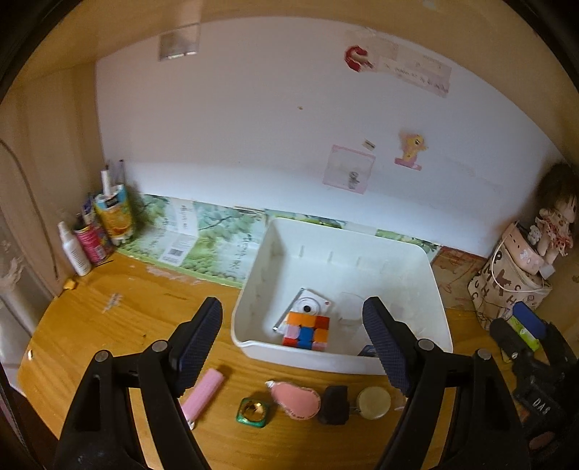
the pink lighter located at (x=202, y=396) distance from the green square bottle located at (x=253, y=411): 7.0 centimeters
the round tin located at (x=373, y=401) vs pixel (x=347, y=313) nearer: the round tin located at (x=373, y=401)
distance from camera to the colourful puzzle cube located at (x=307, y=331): 26.0 centimeters
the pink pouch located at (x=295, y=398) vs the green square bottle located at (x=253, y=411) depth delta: 3.8 centimeters
